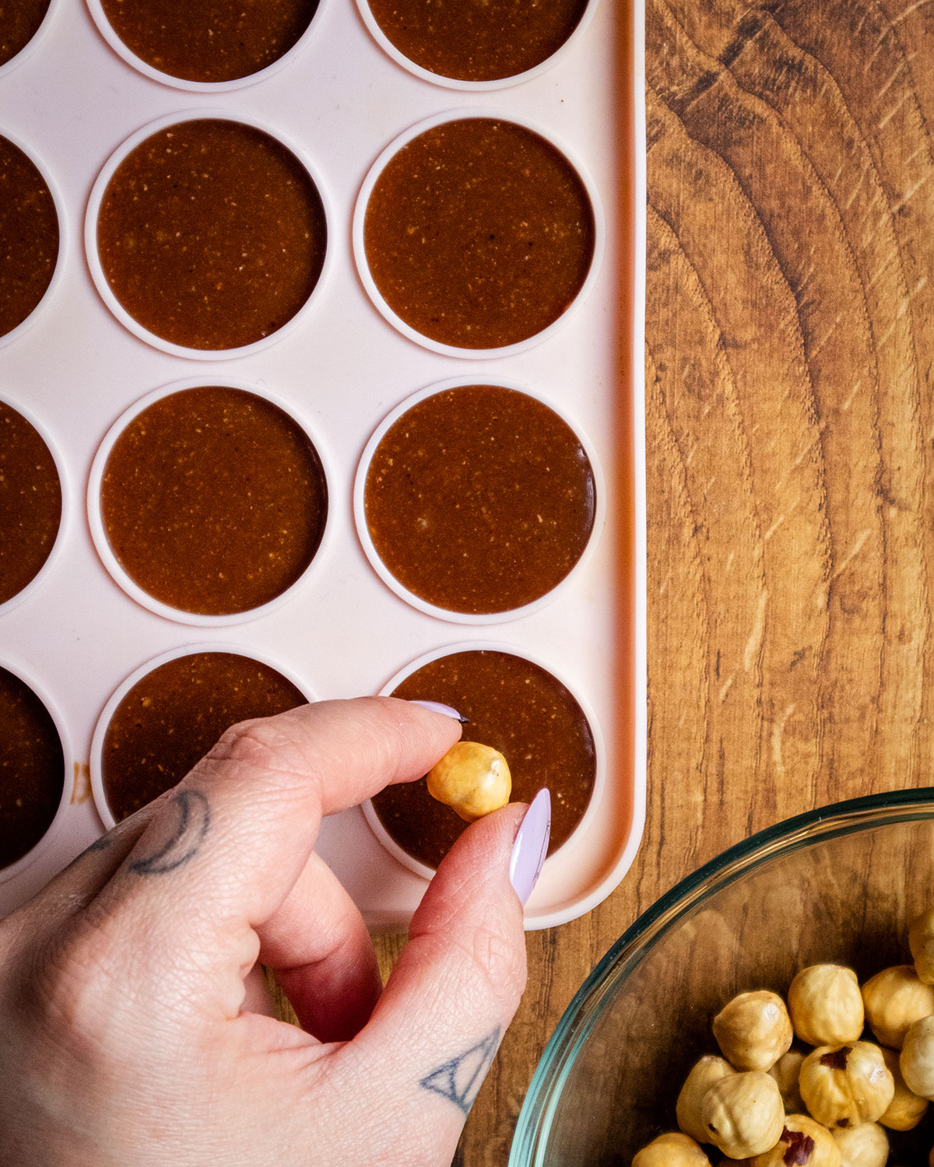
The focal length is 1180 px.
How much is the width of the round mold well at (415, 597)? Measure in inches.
1.7 in.
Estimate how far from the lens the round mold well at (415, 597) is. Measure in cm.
20.8 cm.
